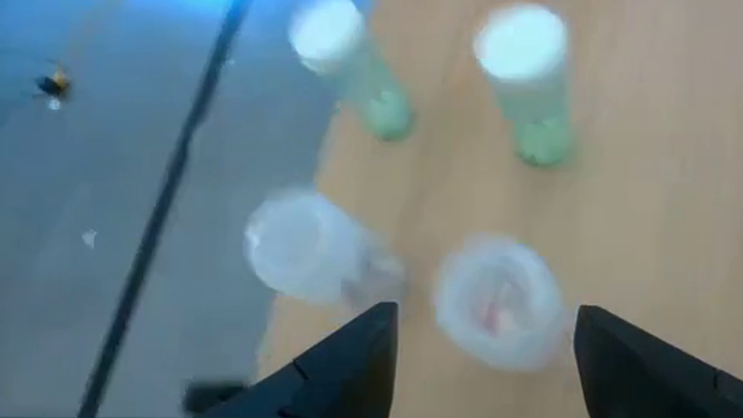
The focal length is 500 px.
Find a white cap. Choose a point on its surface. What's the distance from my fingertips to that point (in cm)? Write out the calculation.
Where the fingertips would meet: pixel (490, 329), depth ≈ 11.0 cm
White cap: pixel (327, 20), depth ≈ 17.7 cm
Ahead = object depth - fingertip depth = 17.7 - 11.0 = 6.7 cm
Right of the fingertips ≈ -5.2 cm
Down from the fingertips ≈ -9.8 cm
Straight-line distance = √(ahead² + right² + down²) = √(6.7² + (-5.2)² + (-9.8)²) = 13.0 cm
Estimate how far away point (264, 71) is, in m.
1.68
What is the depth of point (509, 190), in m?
0.20
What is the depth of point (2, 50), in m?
2.20
